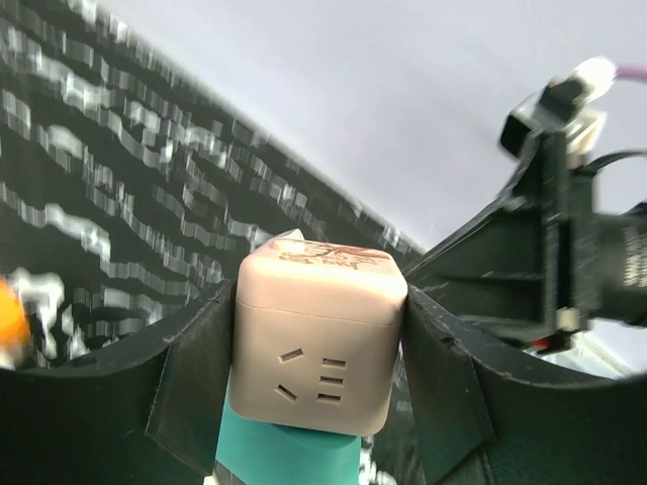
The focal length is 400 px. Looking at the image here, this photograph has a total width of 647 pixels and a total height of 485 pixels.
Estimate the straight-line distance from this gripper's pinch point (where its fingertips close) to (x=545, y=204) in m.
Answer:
0.114

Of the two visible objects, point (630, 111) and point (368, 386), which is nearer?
point (368, 386)

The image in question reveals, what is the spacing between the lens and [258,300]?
120 mm

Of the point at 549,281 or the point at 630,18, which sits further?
the point at 630,18

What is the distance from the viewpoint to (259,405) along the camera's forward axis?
4.97 inches

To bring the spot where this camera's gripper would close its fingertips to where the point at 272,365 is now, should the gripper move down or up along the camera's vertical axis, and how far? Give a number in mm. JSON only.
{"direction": "down", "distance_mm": 18}

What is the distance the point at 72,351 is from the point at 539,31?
1.394ft

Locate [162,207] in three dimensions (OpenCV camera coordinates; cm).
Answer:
(-13.4, -3.2, 32.2)

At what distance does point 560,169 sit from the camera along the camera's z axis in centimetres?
18.1

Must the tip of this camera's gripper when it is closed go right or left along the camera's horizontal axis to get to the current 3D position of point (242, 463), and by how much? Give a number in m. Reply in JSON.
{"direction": "left", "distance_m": 0.028}

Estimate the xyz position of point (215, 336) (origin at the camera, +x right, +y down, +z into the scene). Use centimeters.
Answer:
(-3.2, 2.6, 11.4)

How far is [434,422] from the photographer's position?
10.5 centimetres

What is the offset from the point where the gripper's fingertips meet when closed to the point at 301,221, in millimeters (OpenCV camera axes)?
(-21, -43, 239)

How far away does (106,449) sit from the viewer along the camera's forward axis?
0.200 feet

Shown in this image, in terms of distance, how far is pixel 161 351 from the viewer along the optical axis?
0.082 metres

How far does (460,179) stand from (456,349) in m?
0.388

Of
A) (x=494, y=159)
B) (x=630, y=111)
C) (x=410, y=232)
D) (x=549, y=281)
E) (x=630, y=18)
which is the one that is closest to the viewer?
(x=549, y=281)

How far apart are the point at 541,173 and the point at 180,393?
0.608ft

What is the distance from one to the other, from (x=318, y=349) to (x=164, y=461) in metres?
0.053

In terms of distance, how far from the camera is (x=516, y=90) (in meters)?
0.362

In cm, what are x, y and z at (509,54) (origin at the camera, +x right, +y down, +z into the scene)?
(16.2, -17.0, 34.4)

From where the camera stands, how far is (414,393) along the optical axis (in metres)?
0.124

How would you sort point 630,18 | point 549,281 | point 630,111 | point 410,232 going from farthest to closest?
point 410,232, point 630,111, point 630,18, point 549,281

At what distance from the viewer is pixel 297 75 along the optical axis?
420 millimetres

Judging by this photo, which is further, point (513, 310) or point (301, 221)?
point (301, 221)

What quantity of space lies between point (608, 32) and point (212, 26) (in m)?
0.364
